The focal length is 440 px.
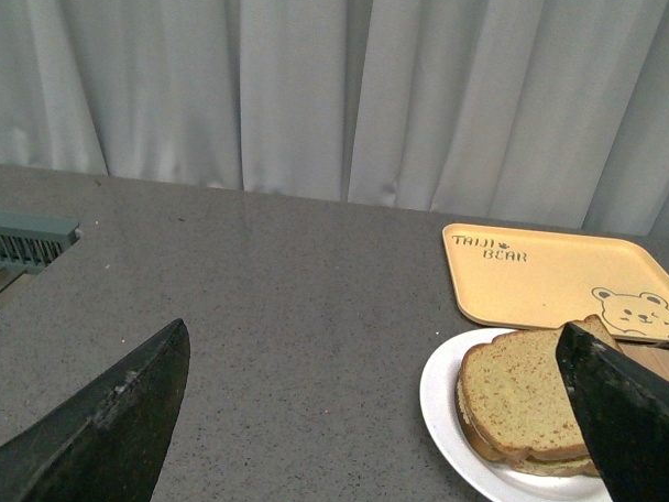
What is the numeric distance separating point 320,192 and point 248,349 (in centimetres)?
36.9

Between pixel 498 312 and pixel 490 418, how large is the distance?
0.21 meters

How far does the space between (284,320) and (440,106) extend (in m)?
0.40

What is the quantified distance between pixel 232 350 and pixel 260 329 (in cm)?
4.1

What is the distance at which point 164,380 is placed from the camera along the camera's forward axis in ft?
0.28

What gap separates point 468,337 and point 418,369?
0.204 ft

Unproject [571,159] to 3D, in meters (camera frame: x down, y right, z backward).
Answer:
(-0.141, 0.363, -0.673)

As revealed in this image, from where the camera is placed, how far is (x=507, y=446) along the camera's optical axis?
0.34 metres

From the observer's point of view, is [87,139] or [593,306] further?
[87,139]

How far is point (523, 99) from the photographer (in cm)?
63.7

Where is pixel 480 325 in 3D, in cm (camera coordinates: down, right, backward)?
(8.8, 17.2, -51.8)

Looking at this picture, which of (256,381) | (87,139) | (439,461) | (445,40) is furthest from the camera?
(87,139)

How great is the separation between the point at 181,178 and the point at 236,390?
496 millimetres

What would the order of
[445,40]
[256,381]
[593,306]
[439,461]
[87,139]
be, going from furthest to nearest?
[87,139]
[445,40]
[593,306]
[256,381]
[439,461]

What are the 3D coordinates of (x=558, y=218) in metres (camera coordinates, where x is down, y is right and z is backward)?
(-0.054, 0.373, -0.733)

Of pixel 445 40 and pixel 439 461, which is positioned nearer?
pixel 439 461

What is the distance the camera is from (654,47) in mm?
603

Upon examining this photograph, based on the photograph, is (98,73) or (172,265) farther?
(98,73)

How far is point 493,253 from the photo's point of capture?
65.3cm

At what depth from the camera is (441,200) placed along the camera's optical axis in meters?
0.74

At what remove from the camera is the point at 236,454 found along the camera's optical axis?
0.36 meters

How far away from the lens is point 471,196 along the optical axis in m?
0.73

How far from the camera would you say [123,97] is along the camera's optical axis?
2.394ft
